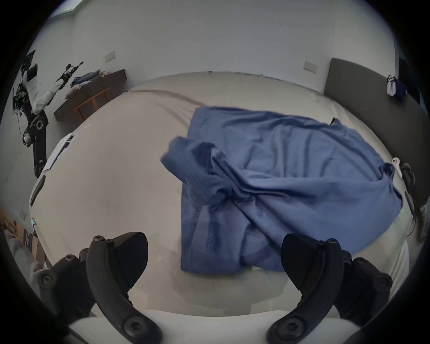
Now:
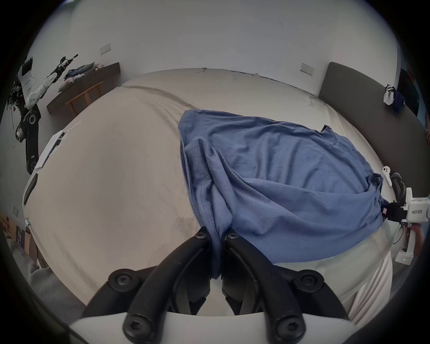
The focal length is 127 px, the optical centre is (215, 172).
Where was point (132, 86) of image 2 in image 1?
[140, 90]
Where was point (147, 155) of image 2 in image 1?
[160, 148]
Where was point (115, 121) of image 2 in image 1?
[125, 121]
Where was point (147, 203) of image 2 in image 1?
[160, 195]
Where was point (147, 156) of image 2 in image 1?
[159, 150]
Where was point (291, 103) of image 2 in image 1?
[299, 99]
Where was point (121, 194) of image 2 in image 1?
[132, 187]
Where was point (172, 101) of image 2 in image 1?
[181, 100]
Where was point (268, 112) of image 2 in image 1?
[278, 107]
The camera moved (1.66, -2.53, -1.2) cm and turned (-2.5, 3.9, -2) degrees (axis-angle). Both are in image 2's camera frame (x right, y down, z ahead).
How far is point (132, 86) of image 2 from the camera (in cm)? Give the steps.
In image 1: (140, 90)
Lens distortion: too large to triangulate
Estimated depth ≈ 60.2 cm
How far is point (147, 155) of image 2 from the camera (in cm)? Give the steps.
In image 1: (160, 148)
Lens distortion: too large to triangulate
Estimated depth ≈ 23.3 cm
